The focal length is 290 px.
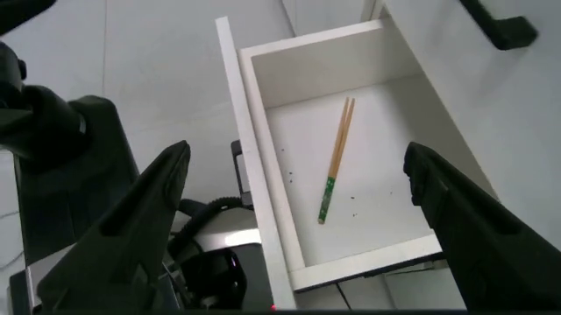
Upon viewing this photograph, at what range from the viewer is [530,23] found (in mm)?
191

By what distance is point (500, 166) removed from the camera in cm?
24.7

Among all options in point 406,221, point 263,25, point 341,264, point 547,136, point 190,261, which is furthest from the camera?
point 263,25

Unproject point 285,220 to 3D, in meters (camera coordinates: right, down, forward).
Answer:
(0.007, 0.066, 0.296)

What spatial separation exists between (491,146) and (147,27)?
4.421 feet

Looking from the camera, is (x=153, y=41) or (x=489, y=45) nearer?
(x=489, y=45)

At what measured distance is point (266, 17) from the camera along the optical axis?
1097 millimetres

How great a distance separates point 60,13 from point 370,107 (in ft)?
5.240

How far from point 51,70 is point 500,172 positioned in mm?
1584

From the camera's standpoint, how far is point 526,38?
0.625 ft

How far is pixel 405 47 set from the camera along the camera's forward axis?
1.469 feet

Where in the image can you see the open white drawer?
(248, 166)

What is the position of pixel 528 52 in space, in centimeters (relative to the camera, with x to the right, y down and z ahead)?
(17.5, -7.4, 19.8)

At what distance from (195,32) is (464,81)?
1115 mm

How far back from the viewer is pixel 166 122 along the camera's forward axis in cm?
103.4

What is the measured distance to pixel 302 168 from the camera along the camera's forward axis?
1.548 ft

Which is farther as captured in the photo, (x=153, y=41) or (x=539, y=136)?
(x=153, y=41)

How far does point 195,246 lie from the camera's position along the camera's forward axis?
57.3 centimetres
